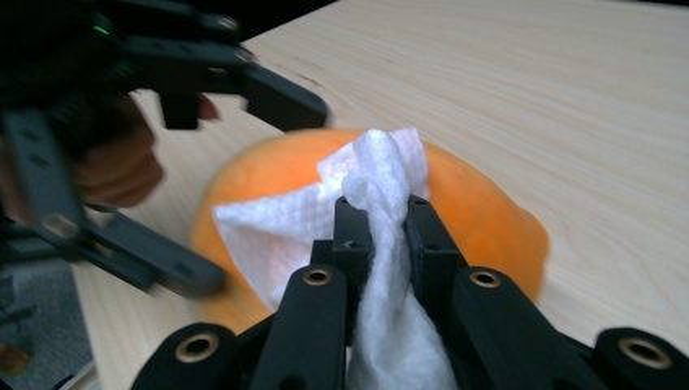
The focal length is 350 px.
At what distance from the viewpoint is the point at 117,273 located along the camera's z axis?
0.107 metres

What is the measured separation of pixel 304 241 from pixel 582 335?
14.8 cm

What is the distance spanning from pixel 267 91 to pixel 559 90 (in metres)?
0.270

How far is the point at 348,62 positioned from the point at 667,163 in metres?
0.301

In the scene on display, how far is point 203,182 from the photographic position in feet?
0.954

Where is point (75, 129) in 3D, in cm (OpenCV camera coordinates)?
(-10.2, -2.5, 13.3)

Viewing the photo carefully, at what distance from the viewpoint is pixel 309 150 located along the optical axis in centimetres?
13.4

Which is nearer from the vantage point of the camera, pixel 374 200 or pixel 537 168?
pixel 374 200

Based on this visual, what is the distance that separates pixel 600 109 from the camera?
277mm

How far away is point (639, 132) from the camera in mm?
252

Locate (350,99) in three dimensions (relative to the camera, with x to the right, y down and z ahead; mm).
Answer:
(6, -93, 345)

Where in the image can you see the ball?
(478,212)

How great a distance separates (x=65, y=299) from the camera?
3.525ft

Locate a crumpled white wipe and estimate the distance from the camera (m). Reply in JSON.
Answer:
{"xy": [374, 171], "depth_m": 0.101}

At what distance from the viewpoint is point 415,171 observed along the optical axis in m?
0.124

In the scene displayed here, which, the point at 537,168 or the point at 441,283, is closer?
the point at 441,283

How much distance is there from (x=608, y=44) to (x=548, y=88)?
4.07 inches

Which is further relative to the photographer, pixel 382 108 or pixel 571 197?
pixel 382 108

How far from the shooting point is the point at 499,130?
0.277 meters
